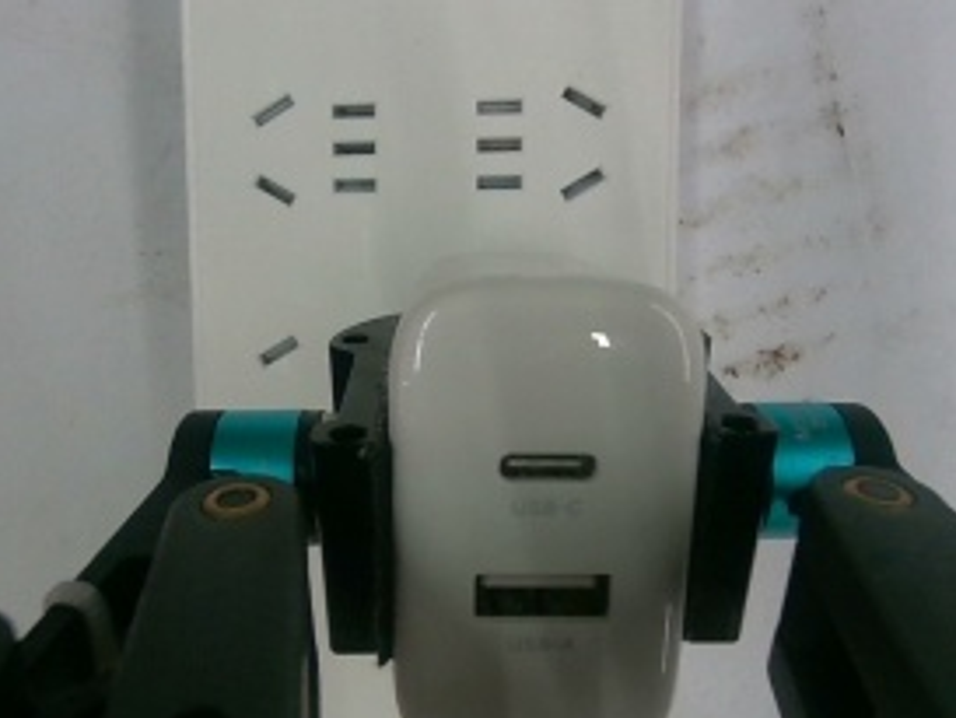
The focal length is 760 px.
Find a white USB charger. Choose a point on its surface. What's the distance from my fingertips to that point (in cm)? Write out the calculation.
Where the fingertips would meet: at (510, 463), depth ≈ 11.2 cm
White USB charger: at (544, 527), depth ≈ 8.3 cm
Ahead = object depth - fingertip depth = 8.3 - 11.2 = -2.9 cm
Right of the fingertips ≈ 0.1 cm
Down from the fingertips ≈ 0.5 cm
Straight-line distance = √(ahead² + right² + down²) = √((-2.9)² + 0.1² + 0.5²) = 2.9 cm
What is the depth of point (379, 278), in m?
0.135
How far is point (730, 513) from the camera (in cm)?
8.4
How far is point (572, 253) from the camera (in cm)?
13.2
